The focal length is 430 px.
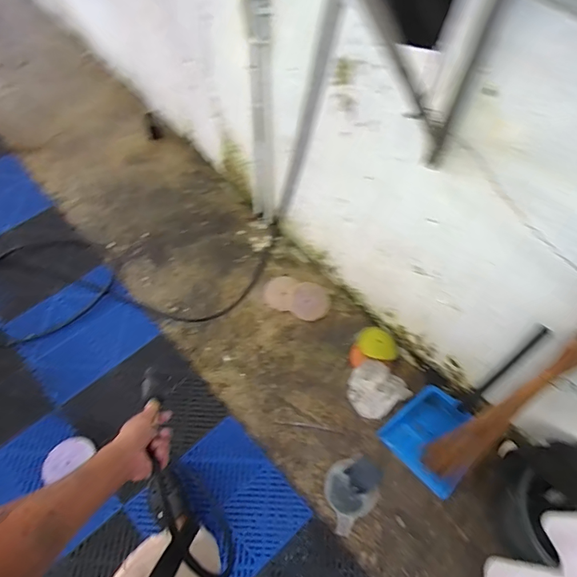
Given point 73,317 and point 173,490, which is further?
point 73,317

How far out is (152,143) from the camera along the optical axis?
6.811ft

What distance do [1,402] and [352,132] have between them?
142.1cm

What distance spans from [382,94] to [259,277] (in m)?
0.858

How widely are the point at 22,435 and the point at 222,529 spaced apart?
702 millimetres

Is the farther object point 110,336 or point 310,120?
point 110,336

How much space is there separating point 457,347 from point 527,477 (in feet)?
1.324

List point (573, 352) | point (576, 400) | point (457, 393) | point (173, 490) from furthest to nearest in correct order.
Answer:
point (457, 393) > point (173, 490) > point (576, 400) > point (573, 352)

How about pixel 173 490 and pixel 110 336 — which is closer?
pixel 173 490

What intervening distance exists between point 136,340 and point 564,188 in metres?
1.369

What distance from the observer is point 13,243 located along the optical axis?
177.1 centimetres

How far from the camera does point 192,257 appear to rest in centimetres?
180.2

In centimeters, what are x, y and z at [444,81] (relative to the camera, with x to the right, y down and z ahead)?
(27.6, -36.3, 75.2)

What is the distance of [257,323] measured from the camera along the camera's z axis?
1549mm

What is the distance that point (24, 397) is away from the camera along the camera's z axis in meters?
1.473

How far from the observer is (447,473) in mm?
1199

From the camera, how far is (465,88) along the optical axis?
0.772 meters

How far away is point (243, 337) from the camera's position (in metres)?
1.538

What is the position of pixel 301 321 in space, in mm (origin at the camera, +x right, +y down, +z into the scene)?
(51, 124, 1567)

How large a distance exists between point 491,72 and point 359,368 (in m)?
0.976

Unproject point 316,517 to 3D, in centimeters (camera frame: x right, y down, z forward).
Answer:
(8.1, 66.7, 121.9)

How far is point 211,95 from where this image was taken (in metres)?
1.605

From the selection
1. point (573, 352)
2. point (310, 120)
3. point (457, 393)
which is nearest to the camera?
point (310, 120)
